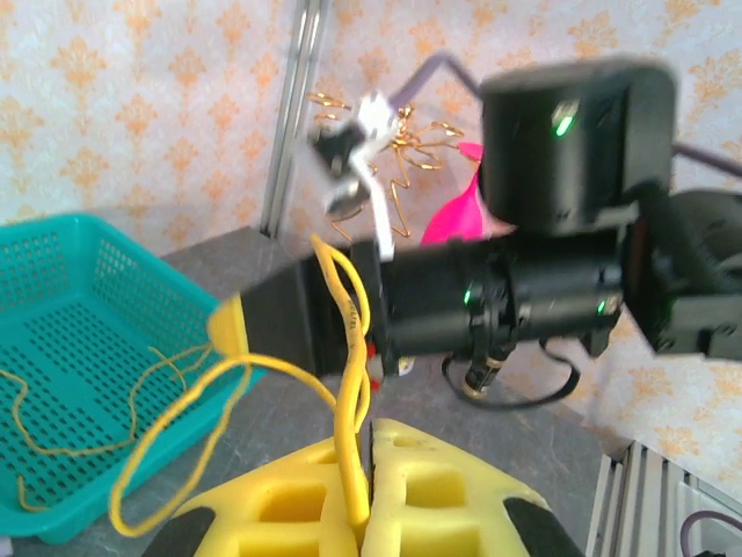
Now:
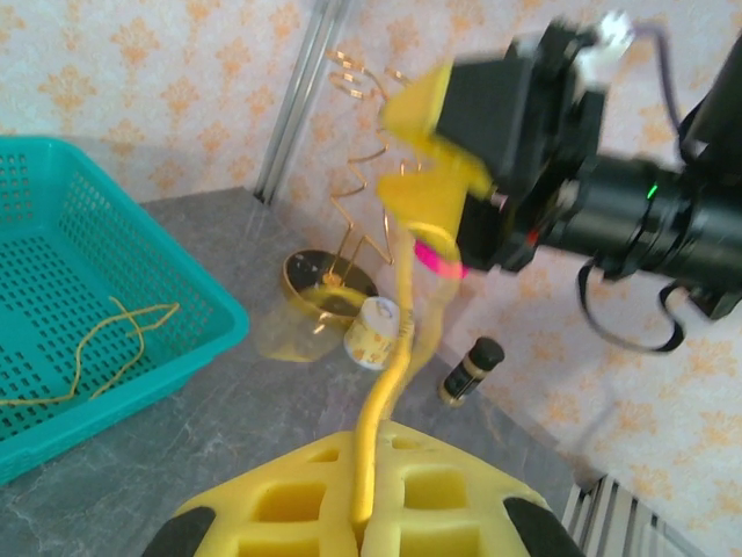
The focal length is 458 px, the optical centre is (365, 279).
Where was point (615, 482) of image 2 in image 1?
[643, 446]
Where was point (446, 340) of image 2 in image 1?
hidden
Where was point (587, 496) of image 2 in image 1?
[618, 463]
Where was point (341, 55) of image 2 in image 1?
[321, 95]
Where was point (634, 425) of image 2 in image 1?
[651, 389]
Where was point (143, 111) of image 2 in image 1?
[151, 175]
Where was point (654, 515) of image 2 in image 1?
[686, 472]
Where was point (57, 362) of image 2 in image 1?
[114, 412]
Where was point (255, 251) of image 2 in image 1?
hidden
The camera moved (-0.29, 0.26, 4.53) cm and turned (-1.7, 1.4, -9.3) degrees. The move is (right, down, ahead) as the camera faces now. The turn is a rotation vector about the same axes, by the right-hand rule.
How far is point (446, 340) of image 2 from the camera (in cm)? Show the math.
Match in image 1: hidden, so can't triangulate
Depth ~ 73.9 cm
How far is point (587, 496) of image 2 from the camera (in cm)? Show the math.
Match in image 1: (618, 463)
Lens distortion: small
Corrected for the turn = (618, 463) rotated by (1.7, -1.4, 9.3) degrees = (570, 482)
Disparity in x = 570 - 587 = -17 px
Pixels from centre = 570 - 365 = 205 px
Depth = (focal length * move right - pixels from centre * move ahead) / disparity = (458 * (-0.29) - 205 * 4.53) / (-17) = (-132.82 - 928.65) / (-17) = -1061.47 / (-17) = 62.4 cm
